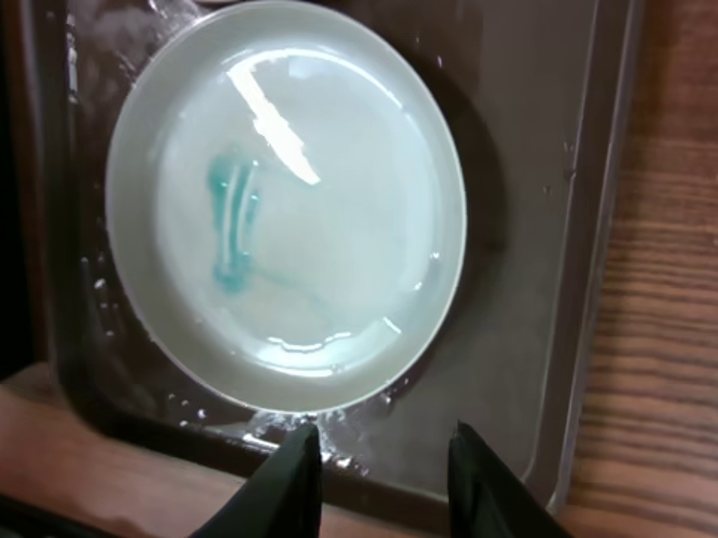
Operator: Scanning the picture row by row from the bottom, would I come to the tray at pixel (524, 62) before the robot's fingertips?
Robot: No.
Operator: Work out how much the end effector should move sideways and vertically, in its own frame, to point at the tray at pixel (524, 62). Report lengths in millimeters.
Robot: Right 56 millimeters / up 66 millimeters.
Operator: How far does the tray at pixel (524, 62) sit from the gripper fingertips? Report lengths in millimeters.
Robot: Roughly 165 millimeters.
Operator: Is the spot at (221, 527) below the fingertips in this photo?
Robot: Yes.
